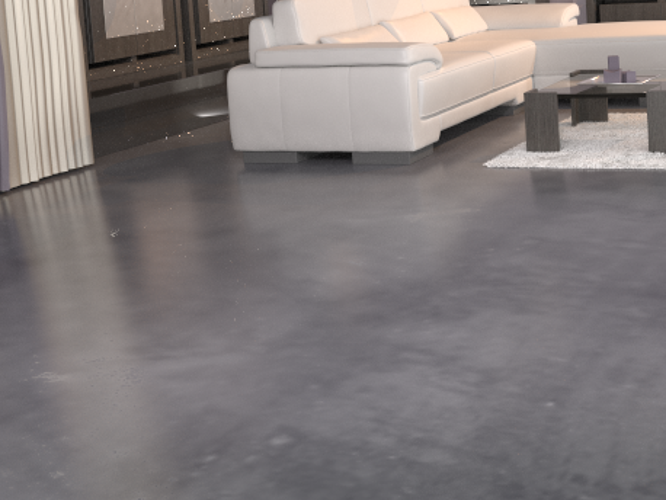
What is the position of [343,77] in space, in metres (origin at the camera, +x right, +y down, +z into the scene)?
(0.05, -0.77, 5.73)

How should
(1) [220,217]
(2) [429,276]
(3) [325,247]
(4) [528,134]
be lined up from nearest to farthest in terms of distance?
(2) [429,276] → (3) [325,247] → (1) [220,217] → (4) [528,134]

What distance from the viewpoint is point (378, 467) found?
2.51 meters

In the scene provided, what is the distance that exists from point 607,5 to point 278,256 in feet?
17.8

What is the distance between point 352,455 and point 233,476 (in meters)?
0.23

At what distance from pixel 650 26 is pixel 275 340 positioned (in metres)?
4.57

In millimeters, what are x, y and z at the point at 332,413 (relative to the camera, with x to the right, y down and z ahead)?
(0, 342, 2805)

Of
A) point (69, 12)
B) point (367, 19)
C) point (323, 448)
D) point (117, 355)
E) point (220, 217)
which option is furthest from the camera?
point (367, 19)

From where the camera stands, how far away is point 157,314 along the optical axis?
3659 mm

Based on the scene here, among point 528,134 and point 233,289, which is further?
point 528,134

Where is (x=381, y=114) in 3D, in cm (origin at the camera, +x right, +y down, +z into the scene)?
(21, -60, 568)

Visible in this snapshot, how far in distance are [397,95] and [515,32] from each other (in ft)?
6.81

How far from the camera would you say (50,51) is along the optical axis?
5961 mm

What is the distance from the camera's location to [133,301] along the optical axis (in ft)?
12.5

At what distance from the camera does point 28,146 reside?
587cm

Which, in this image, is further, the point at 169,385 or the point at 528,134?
the point at 528,134

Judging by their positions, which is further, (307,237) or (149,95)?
(149,95)

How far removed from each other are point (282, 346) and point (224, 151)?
10.8 feet

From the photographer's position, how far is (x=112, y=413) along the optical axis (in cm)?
292

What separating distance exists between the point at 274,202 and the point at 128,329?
1.63 meters

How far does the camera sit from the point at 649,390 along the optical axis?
278 cm

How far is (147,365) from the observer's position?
3.23m

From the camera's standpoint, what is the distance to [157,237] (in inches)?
182
